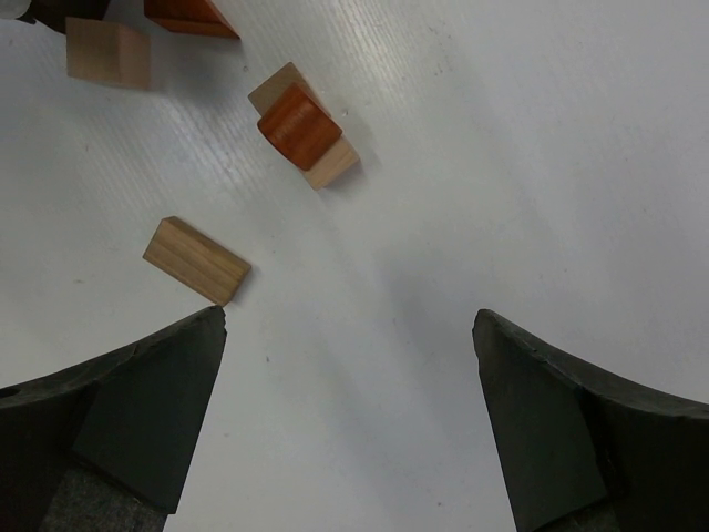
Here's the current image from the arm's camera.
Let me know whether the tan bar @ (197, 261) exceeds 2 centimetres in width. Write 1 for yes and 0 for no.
1
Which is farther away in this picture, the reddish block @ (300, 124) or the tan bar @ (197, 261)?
the tan bar
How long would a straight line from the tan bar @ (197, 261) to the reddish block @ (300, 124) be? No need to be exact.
about 11 centimetres
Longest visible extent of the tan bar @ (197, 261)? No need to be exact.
about 6 centimetres
